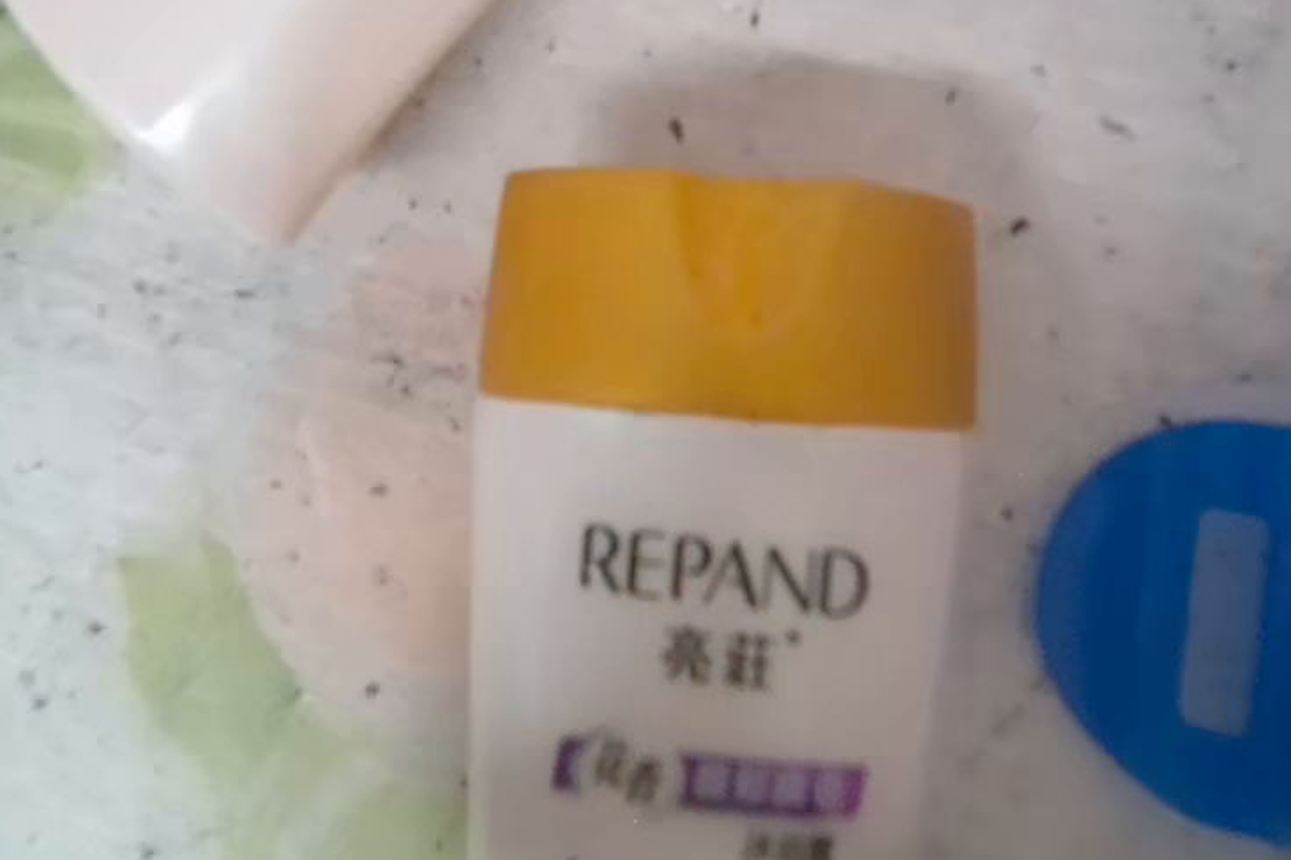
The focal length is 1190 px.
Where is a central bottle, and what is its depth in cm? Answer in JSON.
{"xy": [726, 608], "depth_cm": 9.6}
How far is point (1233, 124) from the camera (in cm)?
11.3
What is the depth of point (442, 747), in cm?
12.2
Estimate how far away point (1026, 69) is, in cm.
11.5
